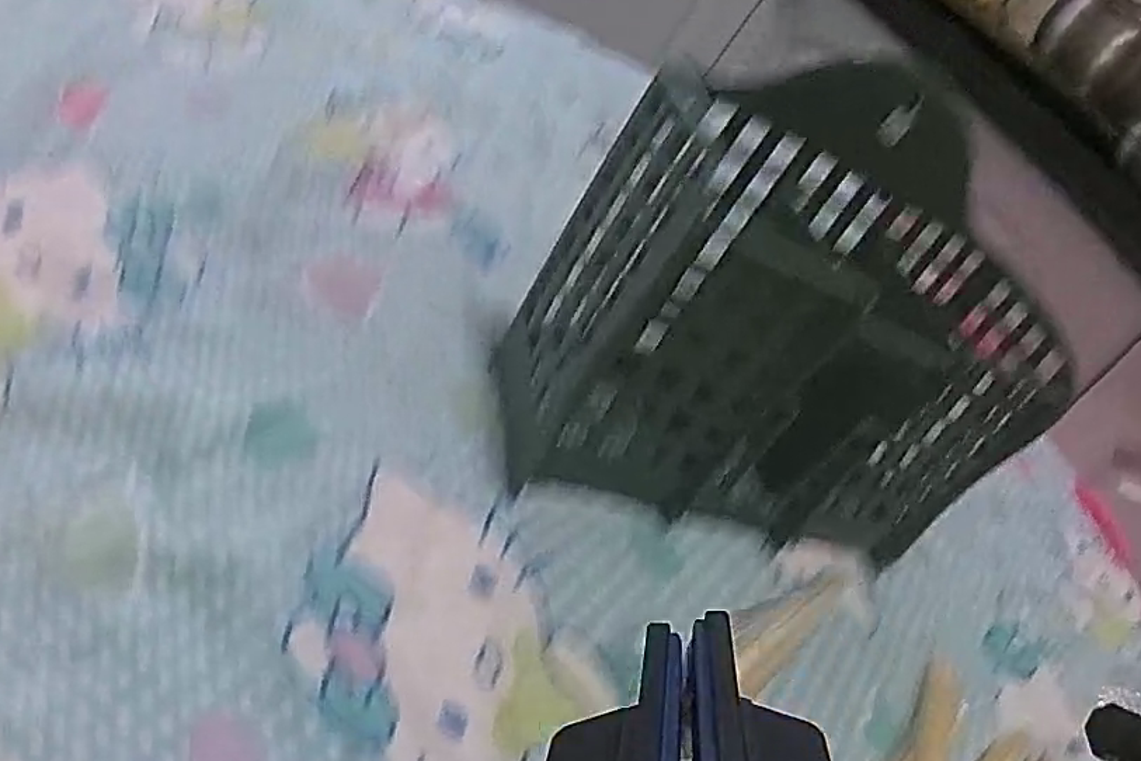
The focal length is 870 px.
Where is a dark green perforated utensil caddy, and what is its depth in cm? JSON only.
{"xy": [762, 323], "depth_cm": 23.9}
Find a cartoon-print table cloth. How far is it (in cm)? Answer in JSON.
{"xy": [38, 538], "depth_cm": 15.7}
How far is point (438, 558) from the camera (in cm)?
22.8
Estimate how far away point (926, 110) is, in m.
0.278
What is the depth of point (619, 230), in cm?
24.3
